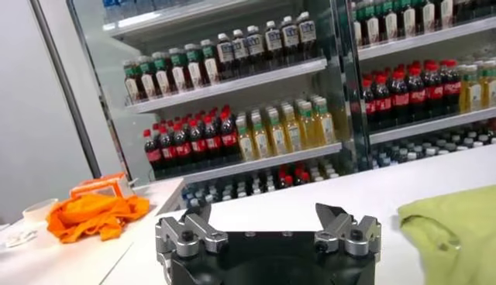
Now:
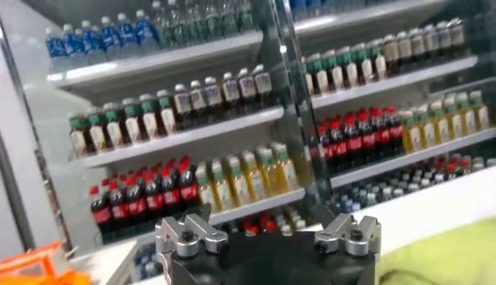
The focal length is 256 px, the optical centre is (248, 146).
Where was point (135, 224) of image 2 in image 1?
[181, 165]
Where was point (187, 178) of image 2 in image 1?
[227, 126]
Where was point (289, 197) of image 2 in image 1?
[325, 150]
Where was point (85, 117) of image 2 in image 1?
[137, 65]
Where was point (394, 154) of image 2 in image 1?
[445, 113]
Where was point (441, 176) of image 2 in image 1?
out of view
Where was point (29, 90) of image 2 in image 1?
[90, 40]
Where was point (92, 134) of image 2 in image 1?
[143, 81]
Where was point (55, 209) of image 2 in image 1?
[117, 146]
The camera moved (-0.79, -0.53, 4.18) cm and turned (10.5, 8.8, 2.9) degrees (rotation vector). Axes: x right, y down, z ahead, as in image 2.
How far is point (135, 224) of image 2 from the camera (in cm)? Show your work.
Match in image 1: (181, 165)
Lens distortion: small
With the camera's turn undone = (181, 165) rotated by (-10.5, -8.8, -2.9) degrees = (136, 221)
Parallax in y = 221 - 224 = -3 px, too small to triangulate
Depth ~ 102.9 cm
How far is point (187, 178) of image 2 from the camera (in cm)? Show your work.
Match in image 1: (227, 126)
Lens distortion: small
With the camera's turn undone = (227, 126) rotated by (-10.5, -8.8, -2.9) degrees = (187, 175)
Parallax in y = 175 - 178 = -3 px, too small to triangulate
Depth ~ 104.4 cm
